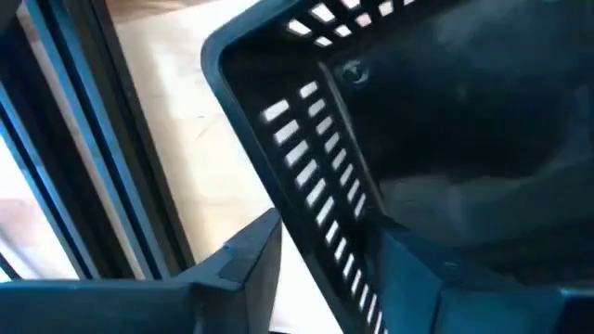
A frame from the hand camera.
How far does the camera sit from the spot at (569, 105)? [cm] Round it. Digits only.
10
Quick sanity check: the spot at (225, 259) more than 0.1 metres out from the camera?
Nope.
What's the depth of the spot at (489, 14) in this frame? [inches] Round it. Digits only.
4
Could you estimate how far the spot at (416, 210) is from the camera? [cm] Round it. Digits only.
13
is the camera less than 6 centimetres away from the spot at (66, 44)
Nope.
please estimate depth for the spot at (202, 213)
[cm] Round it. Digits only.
17
